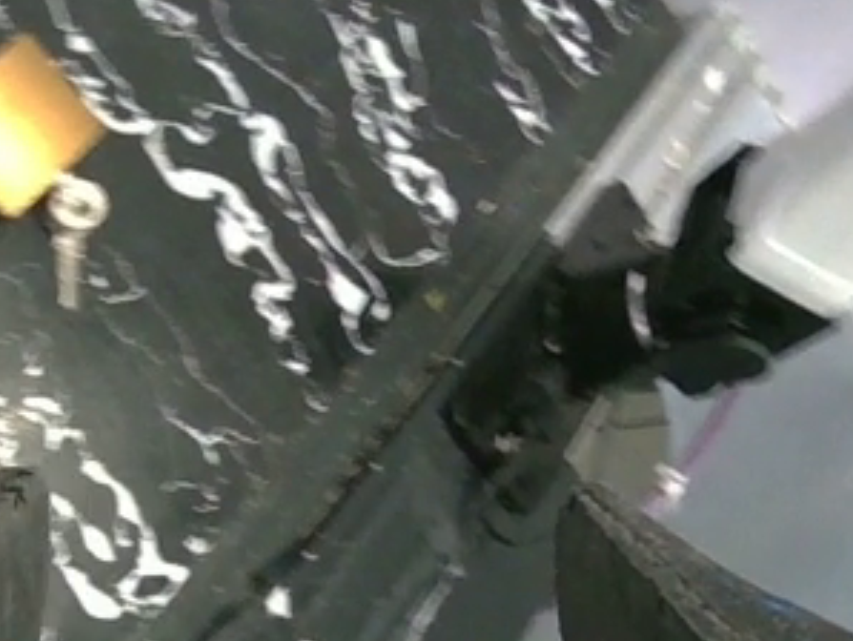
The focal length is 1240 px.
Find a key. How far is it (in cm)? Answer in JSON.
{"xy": [81, 204], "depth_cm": 45.8}
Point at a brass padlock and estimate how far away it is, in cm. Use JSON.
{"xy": [12, 127], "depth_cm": 43.5}
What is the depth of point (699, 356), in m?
0.534
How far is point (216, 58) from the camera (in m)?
0.518
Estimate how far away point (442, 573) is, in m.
0.554
